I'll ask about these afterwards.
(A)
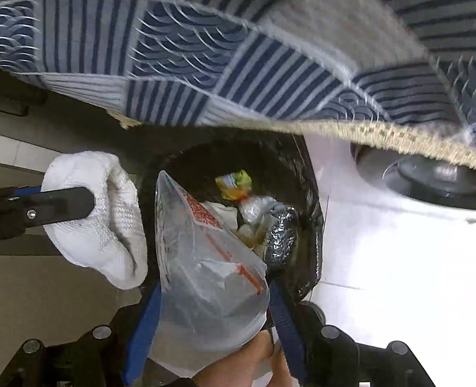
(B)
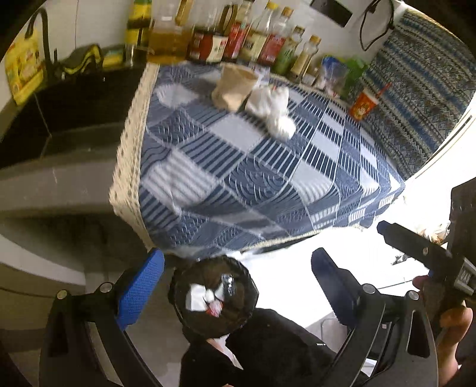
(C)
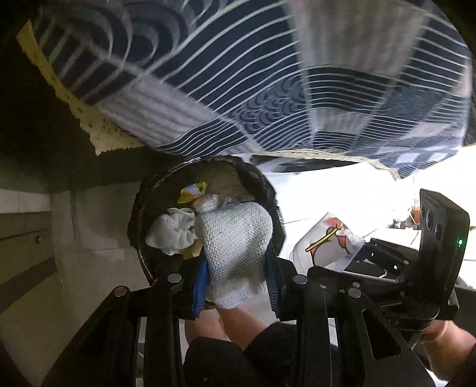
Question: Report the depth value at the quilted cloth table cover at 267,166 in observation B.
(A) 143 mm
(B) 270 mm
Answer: B

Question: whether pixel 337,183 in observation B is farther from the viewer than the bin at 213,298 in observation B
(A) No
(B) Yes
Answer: A

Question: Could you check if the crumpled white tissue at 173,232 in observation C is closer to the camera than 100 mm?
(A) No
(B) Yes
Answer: A

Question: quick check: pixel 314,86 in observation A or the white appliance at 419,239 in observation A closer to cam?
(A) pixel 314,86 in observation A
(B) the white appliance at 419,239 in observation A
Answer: A

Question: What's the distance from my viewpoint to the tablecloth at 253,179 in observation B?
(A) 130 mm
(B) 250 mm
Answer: B

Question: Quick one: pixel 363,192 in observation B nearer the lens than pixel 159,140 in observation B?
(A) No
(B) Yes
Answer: A

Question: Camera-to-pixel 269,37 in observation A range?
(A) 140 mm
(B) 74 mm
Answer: A

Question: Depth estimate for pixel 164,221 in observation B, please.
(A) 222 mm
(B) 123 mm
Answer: A

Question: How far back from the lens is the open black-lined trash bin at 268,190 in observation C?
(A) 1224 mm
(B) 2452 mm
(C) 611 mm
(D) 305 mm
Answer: D

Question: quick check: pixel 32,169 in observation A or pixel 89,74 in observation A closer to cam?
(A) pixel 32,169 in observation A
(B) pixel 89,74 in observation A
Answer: B

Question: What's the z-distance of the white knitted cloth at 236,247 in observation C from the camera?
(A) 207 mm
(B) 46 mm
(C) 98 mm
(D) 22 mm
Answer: C

